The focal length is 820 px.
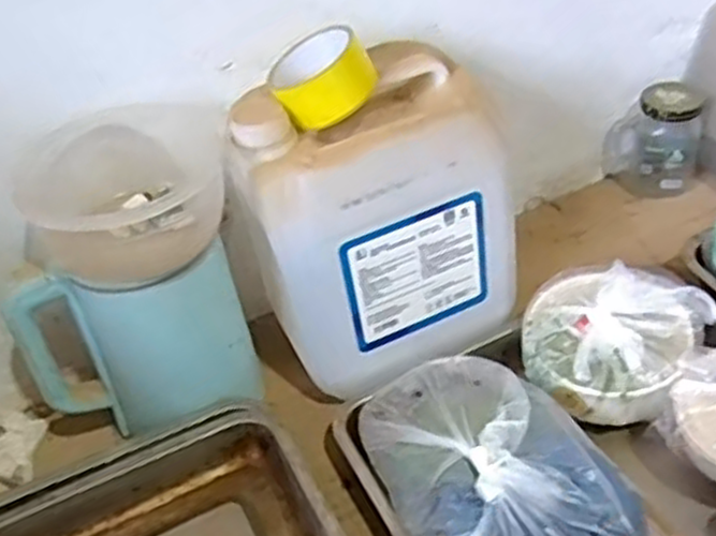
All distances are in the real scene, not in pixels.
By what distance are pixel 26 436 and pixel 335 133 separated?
1.478 ft

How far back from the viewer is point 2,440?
844mm

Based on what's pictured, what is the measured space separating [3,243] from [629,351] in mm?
569

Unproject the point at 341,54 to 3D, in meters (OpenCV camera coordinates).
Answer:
(-0.014, -0.182, 0.701)

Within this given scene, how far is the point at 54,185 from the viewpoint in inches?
28.58

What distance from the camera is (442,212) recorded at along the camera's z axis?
71.5cm

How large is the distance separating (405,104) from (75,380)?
1.506ft

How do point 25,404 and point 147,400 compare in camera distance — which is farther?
point 25,404

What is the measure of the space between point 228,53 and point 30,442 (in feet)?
1.448

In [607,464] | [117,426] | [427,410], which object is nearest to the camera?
[607,464]

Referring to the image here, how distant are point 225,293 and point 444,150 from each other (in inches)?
9.32

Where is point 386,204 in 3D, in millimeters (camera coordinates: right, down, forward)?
(24, -53, 684)

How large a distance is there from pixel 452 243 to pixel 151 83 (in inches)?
12.01

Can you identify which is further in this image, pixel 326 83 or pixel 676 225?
pixel 676 225

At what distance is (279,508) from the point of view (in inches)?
27.98

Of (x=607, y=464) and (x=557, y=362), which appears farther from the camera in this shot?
(x=557, y=362)

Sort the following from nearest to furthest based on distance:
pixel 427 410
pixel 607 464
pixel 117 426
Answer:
pixel 607 464, pixel 427 410, pixel 117 426

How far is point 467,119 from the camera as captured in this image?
68.2 cm

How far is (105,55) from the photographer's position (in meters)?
0.727

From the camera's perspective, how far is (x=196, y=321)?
0.741 m

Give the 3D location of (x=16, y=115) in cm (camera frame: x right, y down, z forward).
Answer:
(-28.7, -12.9, 70.4)

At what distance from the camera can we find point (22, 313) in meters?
0.707

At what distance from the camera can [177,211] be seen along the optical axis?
72.1cm
